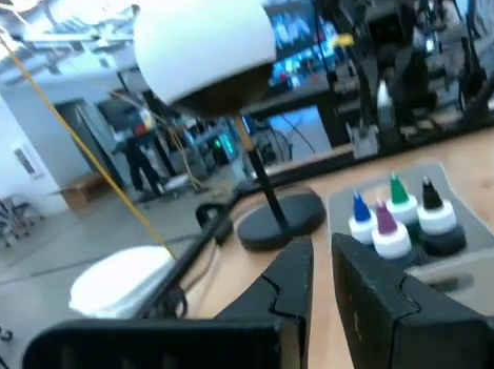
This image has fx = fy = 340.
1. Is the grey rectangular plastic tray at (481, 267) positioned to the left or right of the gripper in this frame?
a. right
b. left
a
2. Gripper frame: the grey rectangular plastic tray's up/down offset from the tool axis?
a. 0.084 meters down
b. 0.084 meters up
a
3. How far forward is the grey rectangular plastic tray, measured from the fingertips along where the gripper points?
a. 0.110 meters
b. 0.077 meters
a
